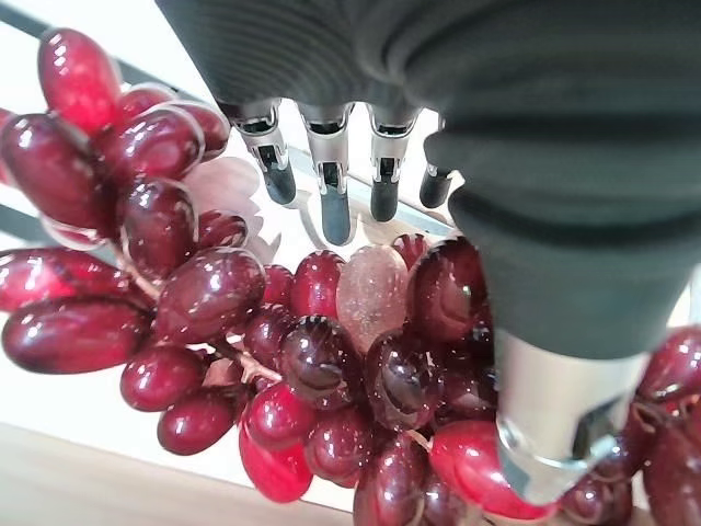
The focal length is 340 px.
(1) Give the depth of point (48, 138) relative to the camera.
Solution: 3.2 inches.
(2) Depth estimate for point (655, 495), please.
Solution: 4.2 inches.
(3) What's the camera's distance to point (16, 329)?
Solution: 3.2 inches.
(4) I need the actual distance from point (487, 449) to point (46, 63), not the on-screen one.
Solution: 6.2 inches.
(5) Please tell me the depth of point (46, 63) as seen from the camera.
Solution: 3.8 inches.
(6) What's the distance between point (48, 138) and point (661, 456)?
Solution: 7.7 inches.
